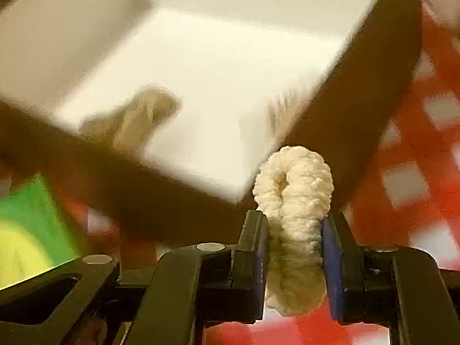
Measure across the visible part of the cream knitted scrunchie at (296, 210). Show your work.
Actual span: about 4.9 cm
Edges: (292, 146), (292, 316)
Span in pixels = 316 - 146 = 170 px
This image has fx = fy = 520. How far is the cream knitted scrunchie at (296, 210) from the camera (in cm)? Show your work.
Distance from the camera = focal length * actual span / span in pixels = 520 * 4.9 / 170 = 15.0 cm
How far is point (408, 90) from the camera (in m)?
0.411
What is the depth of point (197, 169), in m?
0.388
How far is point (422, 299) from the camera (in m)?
0.081
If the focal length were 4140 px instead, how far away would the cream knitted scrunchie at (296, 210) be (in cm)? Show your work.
Distance from the camera = focal length * actual span / span in pixels = 4140 * 4.9 / 170 = 119.3 cm
